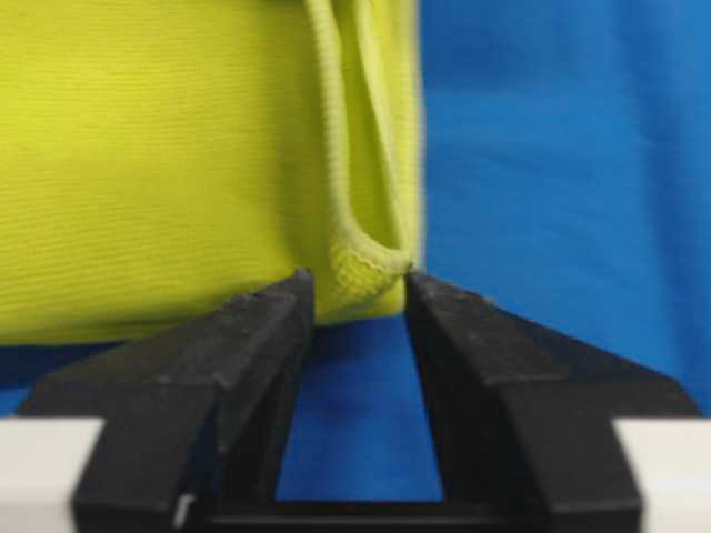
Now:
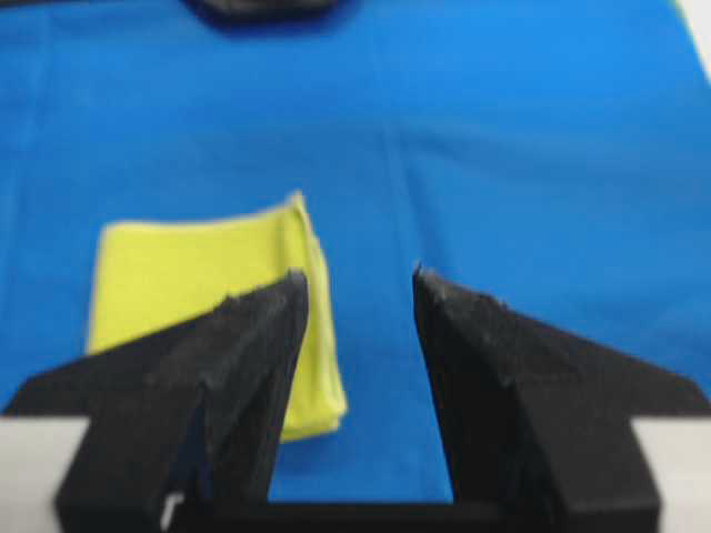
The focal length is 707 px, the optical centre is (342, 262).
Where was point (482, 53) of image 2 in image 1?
out of view
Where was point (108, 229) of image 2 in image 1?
out of view
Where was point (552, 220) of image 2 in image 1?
out of view
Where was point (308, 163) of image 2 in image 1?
out of view
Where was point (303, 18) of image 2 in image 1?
out of view
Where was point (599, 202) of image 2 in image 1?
out of view
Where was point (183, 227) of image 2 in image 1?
out of view
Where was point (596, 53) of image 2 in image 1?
out of view
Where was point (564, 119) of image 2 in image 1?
out of view
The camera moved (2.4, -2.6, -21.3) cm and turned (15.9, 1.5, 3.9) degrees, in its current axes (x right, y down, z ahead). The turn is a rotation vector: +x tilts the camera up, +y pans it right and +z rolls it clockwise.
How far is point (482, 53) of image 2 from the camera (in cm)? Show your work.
In image 1: out of view, so can't triangulate
Estimated depth ≈ 54.6 cm
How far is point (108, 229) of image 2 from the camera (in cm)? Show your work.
In image 1: out of view, so can't triangulate
Estimated depth ≈ 46.3 cm
